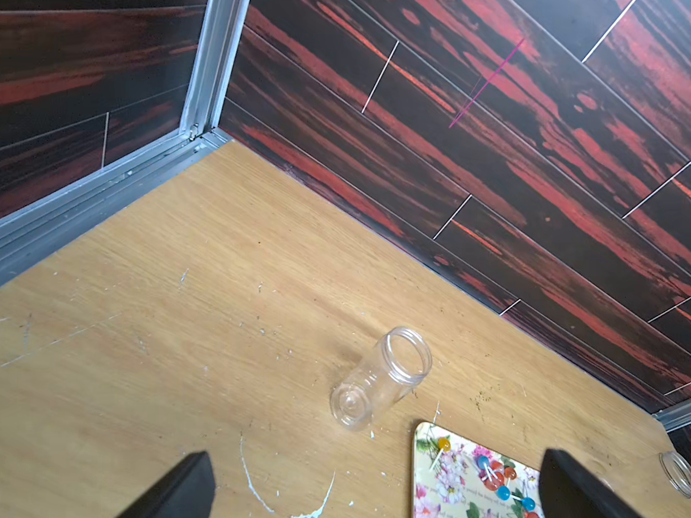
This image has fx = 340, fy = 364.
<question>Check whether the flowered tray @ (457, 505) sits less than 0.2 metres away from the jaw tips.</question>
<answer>no</answer>
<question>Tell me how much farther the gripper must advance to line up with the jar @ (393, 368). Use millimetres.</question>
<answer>173 millimetres</answer>
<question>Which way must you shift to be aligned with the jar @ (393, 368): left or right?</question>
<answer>right</answer>
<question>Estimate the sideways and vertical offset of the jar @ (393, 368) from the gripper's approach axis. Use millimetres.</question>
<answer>right: 21 millimetres and down: 116 millimetres</answer>
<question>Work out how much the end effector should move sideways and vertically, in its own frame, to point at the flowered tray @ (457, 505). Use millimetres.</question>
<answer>right: 96 millimetres and down: 293 millimetres</answer>
